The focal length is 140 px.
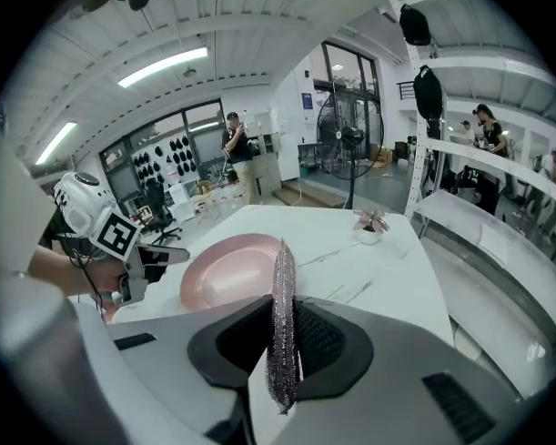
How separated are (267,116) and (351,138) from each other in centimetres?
244.1

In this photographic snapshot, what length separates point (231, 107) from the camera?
2.549m

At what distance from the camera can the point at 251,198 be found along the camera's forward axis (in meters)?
2.415

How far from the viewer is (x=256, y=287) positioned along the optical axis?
0.254 meters

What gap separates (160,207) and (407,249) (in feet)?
9.443

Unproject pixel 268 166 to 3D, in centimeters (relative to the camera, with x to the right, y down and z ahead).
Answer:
(-21.0, -127.5, 298.1)

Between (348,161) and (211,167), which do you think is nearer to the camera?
(211,167)

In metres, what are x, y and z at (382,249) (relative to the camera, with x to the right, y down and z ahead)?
(0.254, 0.065, 0.278)

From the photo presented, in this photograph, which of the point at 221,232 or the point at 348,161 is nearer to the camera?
the point at 221,232

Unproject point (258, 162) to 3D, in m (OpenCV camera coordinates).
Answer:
(-0.422, -1.313, 2.864)

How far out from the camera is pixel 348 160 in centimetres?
376.4

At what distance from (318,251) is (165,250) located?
337 millimetres

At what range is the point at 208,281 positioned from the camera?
0.278m

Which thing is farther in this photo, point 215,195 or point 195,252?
point 215,195

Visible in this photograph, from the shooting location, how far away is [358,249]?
0.297m

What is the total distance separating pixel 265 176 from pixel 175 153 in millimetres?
2352

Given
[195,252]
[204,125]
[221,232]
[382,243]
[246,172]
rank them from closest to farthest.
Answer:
[382,243] → [195,252] → [221,232] → [246,172] → [204,125]

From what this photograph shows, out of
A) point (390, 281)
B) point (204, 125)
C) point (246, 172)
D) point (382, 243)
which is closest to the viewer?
point (390, 281)

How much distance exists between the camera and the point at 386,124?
12.339ft

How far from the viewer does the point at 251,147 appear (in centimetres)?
215.5

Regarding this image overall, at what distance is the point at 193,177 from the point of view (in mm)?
3148

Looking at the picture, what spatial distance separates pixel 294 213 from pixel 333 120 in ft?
14.568

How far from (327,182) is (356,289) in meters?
2.741
